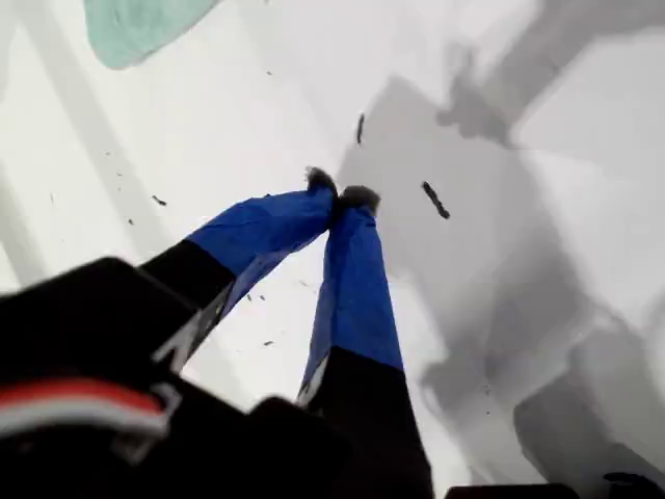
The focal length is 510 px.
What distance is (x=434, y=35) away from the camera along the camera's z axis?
0.197 meters

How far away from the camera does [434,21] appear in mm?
196

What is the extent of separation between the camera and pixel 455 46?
0.643ft

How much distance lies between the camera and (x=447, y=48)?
0.197 metres
